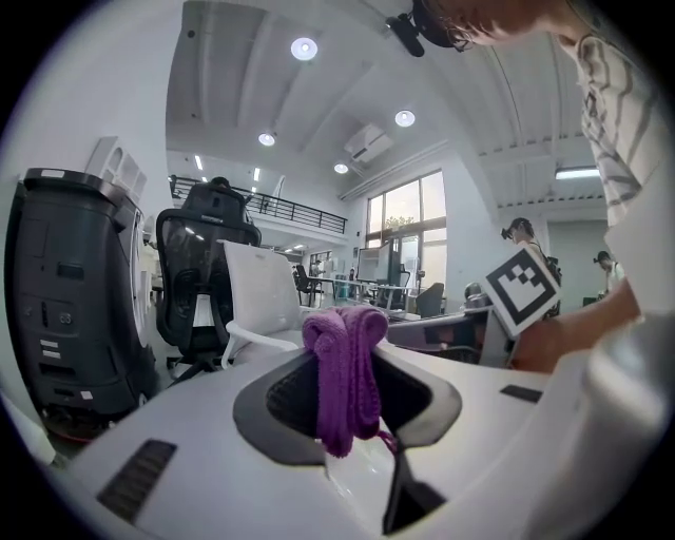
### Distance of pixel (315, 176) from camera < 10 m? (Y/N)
Y

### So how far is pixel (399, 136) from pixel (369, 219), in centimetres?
325.8 cm

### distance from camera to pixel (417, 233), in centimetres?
462.3 cm

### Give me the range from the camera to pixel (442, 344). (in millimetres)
132 mm

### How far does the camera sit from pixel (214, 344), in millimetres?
630 mm

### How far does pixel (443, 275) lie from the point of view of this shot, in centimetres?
385.5 cm

